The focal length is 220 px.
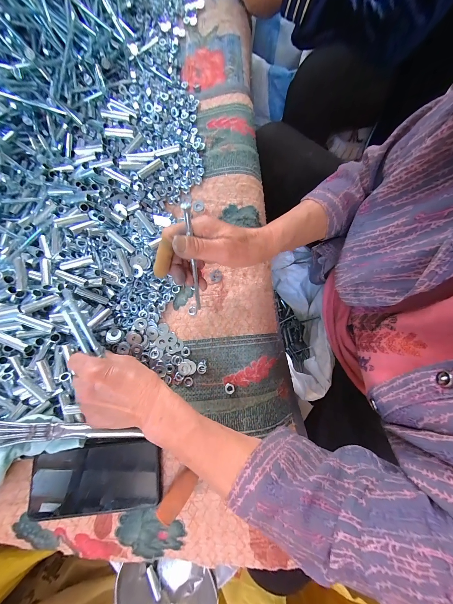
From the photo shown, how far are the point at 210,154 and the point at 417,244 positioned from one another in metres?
0.328

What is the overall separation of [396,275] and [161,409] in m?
0.286

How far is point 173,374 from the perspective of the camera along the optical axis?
31.3 centimetres

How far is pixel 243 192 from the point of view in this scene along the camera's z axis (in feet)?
1.172

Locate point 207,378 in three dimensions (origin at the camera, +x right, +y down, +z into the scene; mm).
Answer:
(-27, 110, 311)

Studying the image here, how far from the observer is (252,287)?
0.333 m

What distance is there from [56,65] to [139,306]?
1.280 feet

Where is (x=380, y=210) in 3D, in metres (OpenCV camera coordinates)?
(0.176, -0.105, 0.247)

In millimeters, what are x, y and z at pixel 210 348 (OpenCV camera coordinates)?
(-24, 69, 319)

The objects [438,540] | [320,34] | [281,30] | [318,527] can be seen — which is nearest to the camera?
[438,540]

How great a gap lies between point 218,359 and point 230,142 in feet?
1.178

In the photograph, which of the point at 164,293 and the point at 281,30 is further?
the point at 281,30

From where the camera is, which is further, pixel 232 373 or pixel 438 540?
pixel 232 373

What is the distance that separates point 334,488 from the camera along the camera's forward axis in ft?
0.661

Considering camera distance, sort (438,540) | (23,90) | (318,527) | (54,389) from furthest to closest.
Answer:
(23,90)
(54,389)
(318,527)
(438,540)

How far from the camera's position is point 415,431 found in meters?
0.180

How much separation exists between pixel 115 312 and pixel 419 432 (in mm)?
364

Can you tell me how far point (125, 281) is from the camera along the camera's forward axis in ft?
1.067

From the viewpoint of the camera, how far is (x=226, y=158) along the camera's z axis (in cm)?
36.2

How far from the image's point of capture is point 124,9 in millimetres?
364

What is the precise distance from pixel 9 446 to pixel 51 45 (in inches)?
22.27

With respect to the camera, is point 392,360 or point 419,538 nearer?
point 419,538

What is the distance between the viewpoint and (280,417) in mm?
315
